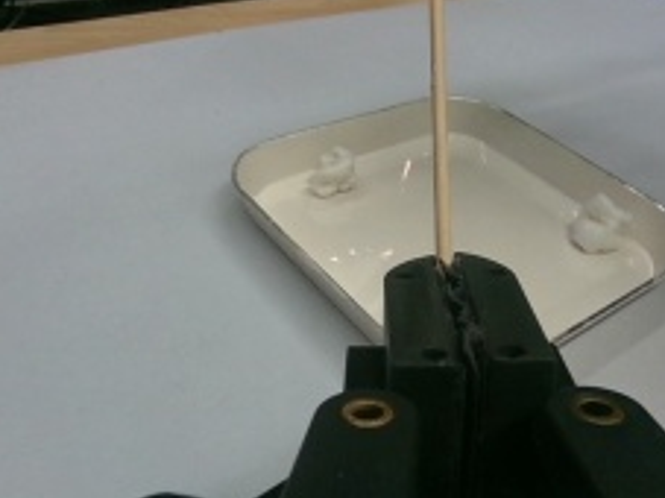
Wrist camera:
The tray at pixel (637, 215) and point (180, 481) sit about 21.6 centimeters from each other.
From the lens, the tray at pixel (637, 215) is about 27.1 centimeters away.
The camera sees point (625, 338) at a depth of 22.9 centimeters.
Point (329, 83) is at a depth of 37.9 centimeters.
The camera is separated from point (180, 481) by 17.8 centimeters.
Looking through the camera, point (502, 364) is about 7.4 centimeters away.
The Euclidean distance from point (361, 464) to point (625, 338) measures 19.8 centimeters.
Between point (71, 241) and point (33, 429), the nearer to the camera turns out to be point (33, 429).
